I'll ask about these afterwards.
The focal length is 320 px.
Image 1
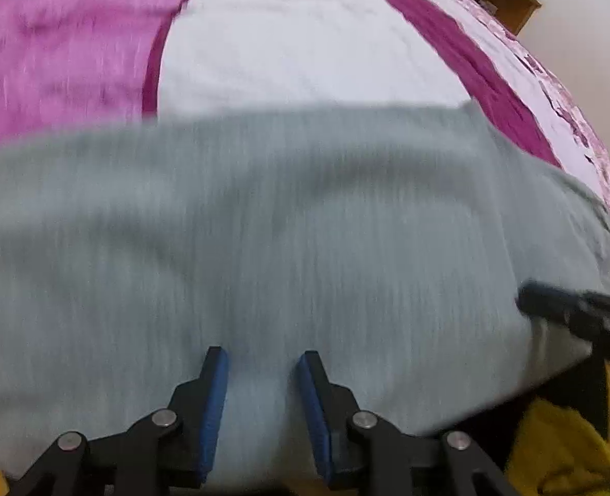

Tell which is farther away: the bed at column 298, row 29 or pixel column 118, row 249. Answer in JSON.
{"estimate": "bed at column 298, row 29"}
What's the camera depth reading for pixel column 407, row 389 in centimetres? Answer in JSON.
{"estimate_cm": 12.2}
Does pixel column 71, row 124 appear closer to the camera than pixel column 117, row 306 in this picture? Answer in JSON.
{"estimate": false}
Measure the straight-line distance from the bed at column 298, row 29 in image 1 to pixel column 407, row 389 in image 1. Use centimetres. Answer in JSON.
{"estimate_cm": 27.8}
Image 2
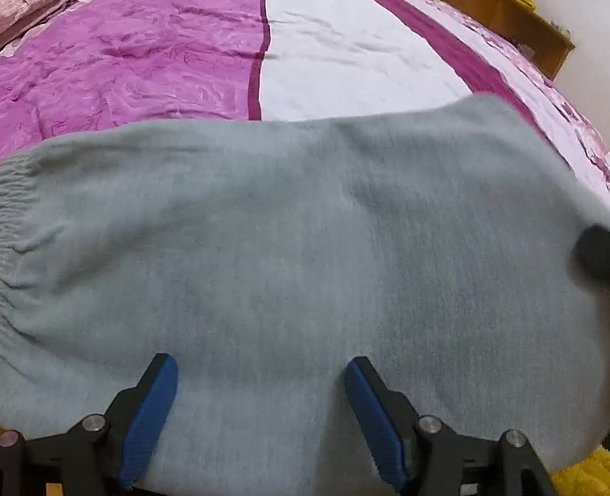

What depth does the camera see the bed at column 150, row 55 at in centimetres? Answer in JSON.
{"estimate_cm": 24.3}
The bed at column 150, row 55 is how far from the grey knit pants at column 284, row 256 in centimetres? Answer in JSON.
{"estimate_cm": 26.7}
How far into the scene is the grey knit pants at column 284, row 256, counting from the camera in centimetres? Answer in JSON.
{"estimate_cm": 12.6}
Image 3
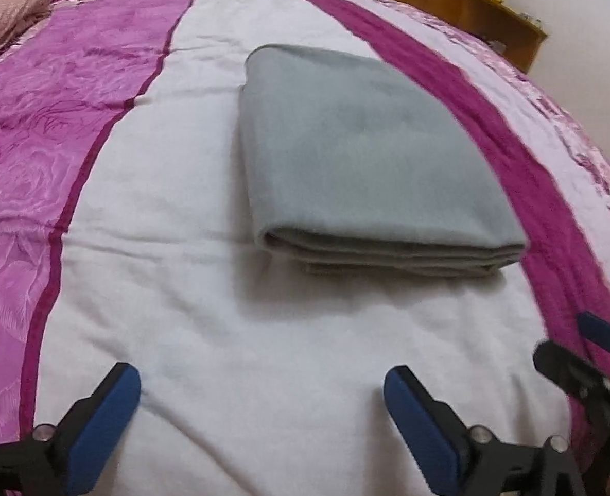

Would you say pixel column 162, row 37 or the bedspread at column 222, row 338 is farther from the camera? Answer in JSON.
{"estimate": "pixel column 162, row 37"}
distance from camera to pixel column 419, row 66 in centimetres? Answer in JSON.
{"estimate_cm": 38.6}
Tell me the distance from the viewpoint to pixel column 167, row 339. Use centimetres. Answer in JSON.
{"estimate_cm": 11.1}
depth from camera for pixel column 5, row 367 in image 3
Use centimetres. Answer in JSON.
{"estimate_cm": 8.0}
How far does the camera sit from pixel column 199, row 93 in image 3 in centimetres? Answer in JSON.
{"estimate_cm": 23.5}
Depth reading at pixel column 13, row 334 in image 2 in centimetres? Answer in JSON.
{"estimate_cm": 8.5}
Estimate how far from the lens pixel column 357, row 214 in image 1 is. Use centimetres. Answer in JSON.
{"estimate_cm": 14.1}
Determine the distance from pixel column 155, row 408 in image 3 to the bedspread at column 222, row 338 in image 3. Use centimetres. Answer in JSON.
{"estimate_cm": 3.8}
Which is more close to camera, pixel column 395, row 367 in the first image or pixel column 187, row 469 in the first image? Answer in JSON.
{"estimate": "pixel column 187, row 469 in the first image"}
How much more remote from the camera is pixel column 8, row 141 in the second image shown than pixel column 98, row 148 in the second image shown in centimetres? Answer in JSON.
{"estimate_cm": 3.6}
